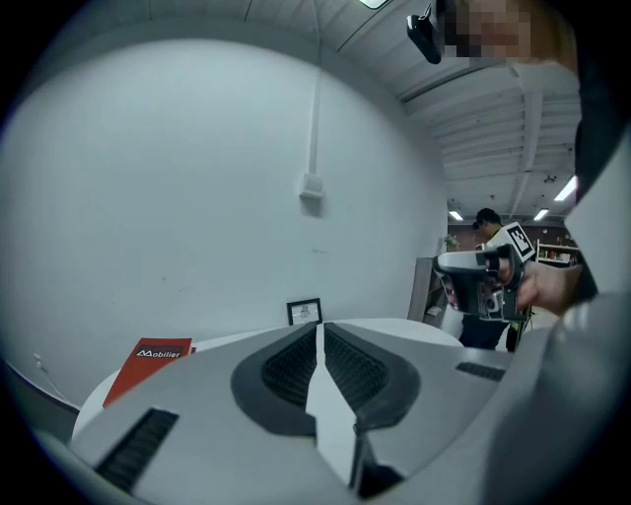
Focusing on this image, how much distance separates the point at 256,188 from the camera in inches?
19.52

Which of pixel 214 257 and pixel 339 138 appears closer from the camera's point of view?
pixel 214 257

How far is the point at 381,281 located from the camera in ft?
2.894

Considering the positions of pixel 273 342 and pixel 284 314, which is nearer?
pixel 273 342

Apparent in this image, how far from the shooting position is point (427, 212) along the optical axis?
1.193m

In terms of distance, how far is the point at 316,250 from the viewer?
639 millimetres

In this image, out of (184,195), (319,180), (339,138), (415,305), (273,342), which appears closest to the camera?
(273,342)

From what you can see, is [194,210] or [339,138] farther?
[339,138]

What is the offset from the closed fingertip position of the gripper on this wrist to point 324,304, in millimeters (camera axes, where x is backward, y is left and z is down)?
(-571, -25, 193)

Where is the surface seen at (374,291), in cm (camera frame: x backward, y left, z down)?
(-85.5, -34.0, 23.8)

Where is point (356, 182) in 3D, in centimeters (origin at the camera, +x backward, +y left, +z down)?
(-72.4, -20.1, -36.3)

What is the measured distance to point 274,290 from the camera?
1.837 ft

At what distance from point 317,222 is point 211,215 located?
1.343 feet

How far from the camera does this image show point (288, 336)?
0.087 metres

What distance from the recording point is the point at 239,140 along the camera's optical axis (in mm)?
440

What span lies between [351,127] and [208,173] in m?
0.763

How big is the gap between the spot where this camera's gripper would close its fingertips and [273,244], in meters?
0.477

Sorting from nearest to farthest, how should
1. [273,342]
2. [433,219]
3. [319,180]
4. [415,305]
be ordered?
1. [273,342]
2. [319,180]
3. [415,305]
4. [433,219]

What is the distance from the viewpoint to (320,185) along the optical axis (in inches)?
22.51

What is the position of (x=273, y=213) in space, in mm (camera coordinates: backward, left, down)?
(-536, 166, -145)

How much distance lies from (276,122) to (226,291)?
70.0cm

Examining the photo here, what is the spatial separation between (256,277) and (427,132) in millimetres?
2325

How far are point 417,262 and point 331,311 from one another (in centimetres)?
88.4

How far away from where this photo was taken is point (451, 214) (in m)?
3.701

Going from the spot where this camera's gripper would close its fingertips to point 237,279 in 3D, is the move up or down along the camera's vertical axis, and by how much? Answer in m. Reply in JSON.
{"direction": "down", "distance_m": 0.044}

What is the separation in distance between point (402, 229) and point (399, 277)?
0.349 m

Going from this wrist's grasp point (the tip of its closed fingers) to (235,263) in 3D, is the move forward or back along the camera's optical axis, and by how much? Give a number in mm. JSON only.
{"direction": "forward", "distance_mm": 372}
